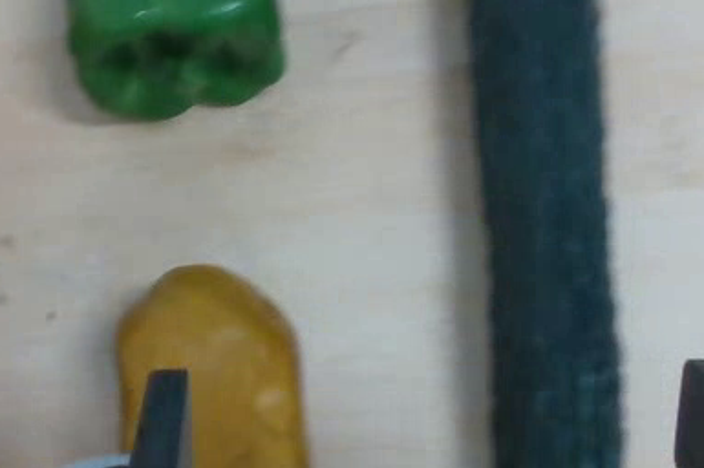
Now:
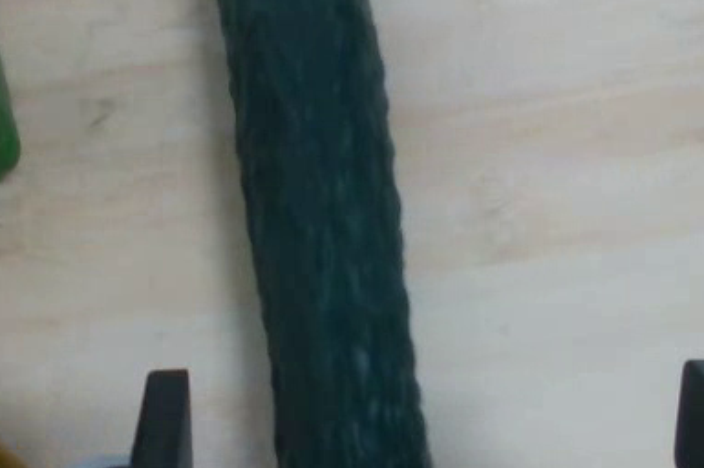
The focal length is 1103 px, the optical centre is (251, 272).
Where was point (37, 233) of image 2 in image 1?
[287, 139]
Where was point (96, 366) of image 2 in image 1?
[334, 252]
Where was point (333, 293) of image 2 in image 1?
[552, 198]
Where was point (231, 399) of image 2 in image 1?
[448, 287]
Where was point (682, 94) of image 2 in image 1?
out of view
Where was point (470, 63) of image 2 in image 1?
[669, 19]
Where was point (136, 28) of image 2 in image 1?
out of view
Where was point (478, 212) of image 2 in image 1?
[669, 146]
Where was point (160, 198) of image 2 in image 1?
[392, 117]
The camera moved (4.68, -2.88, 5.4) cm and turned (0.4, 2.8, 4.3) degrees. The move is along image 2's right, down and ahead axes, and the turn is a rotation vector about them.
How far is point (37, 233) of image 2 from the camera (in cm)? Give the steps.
Same point in image 1: (287, 139)
Lens distortion: small
With the camera's turn undone = (287, 139) rotated by (-0.4, -2.8, -4.3) degrees = (223, 147)
Disparity in x = 223 - 37 = 186 px
Pixels from centre = 223 - 251 = -28 px
Depth = (focal length * move right - pixels from centre * move ahead) / disparity = (1103 * 4.68 - (-28) * 5.4) / 186 = (5162.04 - (-151.2)) / 186 = 5313.24 / 186 = 28.6 cm
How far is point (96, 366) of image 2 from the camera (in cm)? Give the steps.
Same point in image 1: (334, 252)
Lens distortion: small
With the camera's turn undone = (334, 252) rotated by (-0.4, -2.8, -4.3) degrees = (279, 256)
Disparity in x = 279 - 96 = 183 px
Pixels from centre = 279 - 251 = 28 px
Depth = (focal length * move right - pixels from centre * move ahead) / disparity = (1103 * 4.68 - 28 * 5.4) / 183 = (5162.04 - 151.2) / 183 = 5010.84 / 183 = 27.4 cm
